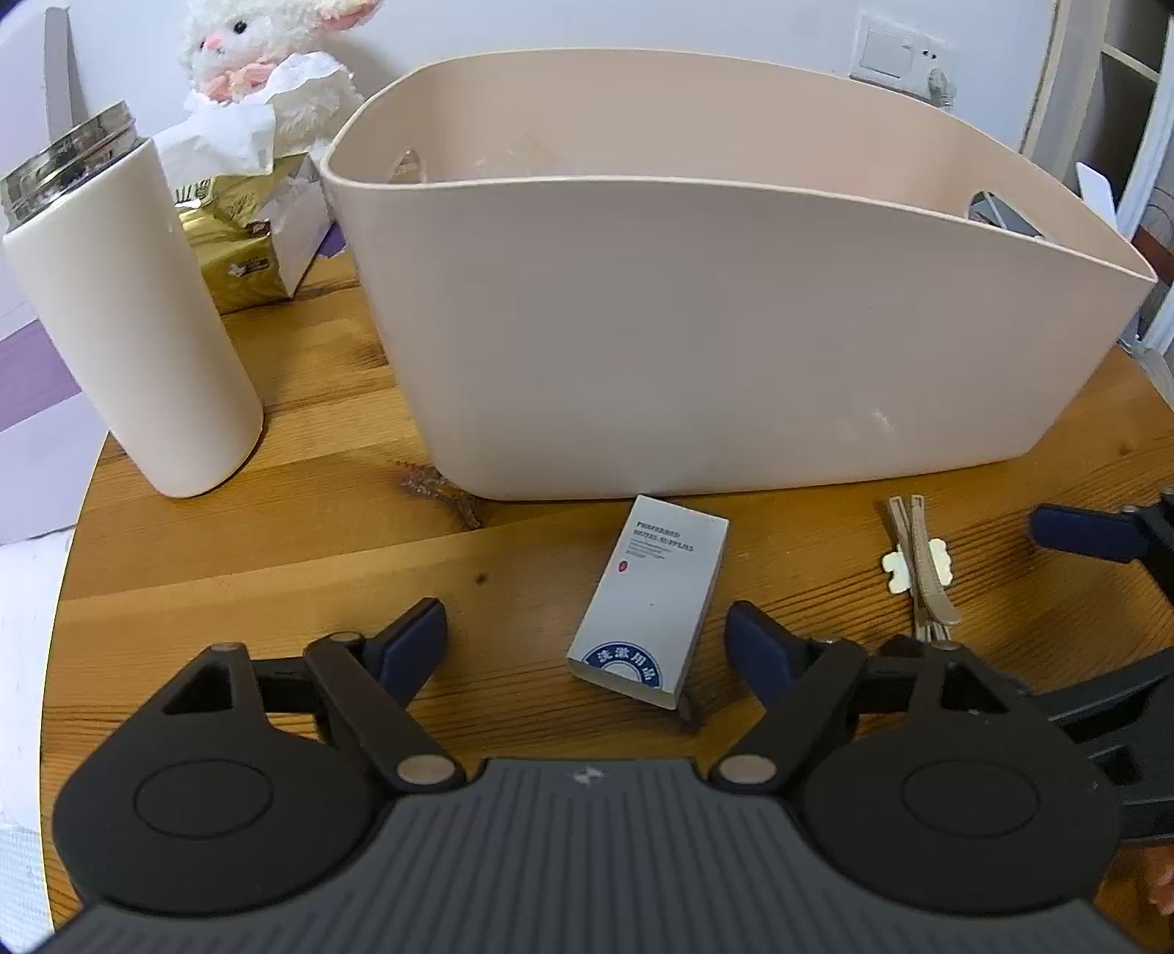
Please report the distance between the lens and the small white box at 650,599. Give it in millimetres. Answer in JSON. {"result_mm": 143}
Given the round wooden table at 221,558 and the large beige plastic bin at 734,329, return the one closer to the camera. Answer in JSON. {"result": "large beige plastic bin"}
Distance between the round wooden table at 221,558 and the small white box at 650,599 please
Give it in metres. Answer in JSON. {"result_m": 0.152}
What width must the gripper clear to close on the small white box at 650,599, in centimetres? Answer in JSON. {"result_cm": 3.0}
